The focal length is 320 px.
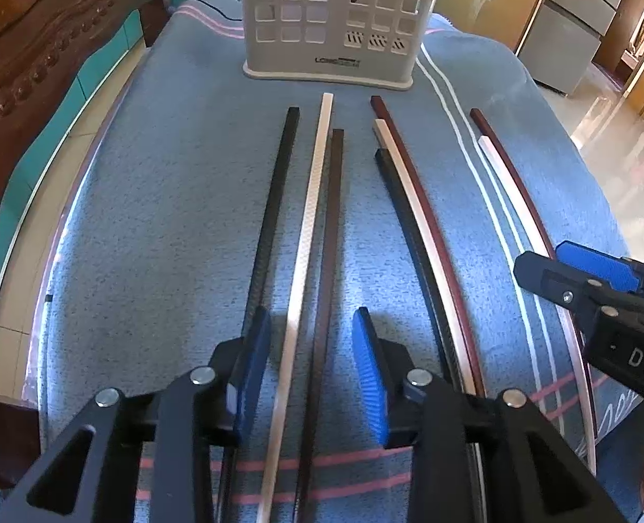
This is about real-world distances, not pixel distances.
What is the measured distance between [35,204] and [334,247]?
35.15 inches

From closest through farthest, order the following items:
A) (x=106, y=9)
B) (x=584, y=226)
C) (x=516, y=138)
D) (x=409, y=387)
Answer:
1. (x=409, y=387)
2. (x=106, y=9)
3. (x=584, y=226)
4. (x=516, y=138)

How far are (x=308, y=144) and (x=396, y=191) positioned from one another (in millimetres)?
59

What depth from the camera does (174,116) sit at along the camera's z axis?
169mm

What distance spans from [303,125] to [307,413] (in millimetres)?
161

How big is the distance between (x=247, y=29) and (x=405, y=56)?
11.7 cm

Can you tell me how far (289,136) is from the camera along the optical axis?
176 mm

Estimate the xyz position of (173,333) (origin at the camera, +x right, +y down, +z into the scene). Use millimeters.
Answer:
(-60, 30, 120)

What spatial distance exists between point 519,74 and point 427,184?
0.694 ft

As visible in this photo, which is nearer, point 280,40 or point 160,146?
point 160,146

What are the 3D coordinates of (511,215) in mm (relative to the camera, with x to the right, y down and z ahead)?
(116, -26, 170)

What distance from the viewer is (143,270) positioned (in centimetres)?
12.6

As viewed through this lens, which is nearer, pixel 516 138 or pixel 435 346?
pixel 435 346

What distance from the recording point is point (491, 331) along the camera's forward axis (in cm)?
13.5

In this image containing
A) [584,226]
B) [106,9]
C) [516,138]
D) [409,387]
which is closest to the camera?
[409,387]

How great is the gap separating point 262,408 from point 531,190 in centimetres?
20.9

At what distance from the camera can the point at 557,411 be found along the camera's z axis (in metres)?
0.12

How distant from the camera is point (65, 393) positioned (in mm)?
89

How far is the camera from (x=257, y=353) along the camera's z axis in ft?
0.31

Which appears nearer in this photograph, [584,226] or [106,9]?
[106,9]

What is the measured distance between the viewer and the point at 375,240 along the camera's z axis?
0.497 ft

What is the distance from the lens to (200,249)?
0.454 ft

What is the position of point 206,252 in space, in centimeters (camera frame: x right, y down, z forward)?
(-5.2, -0.4, 13.8)
